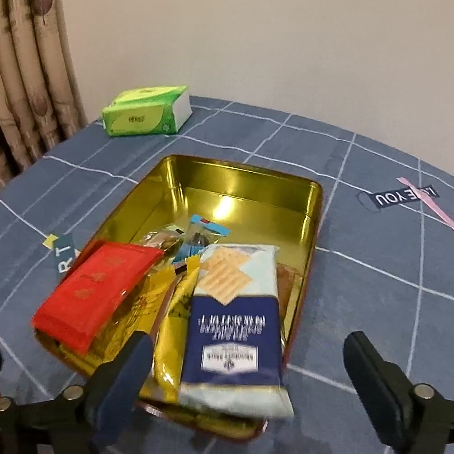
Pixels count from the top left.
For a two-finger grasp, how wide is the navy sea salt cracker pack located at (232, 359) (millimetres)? About 52 millimetres, judging by the image.
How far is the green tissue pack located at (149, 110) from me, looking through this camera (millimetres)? 379 millimetres, roughly.
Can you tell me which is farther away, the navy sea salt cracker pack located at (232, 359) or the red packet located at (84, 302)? The red packet is deeper.
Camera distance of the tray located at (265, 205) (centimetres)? About 30.7 centimetres from the camera.
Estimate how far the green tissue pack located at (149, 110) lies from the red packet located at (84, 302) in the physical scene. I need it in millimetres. Close to 344 millimetres.
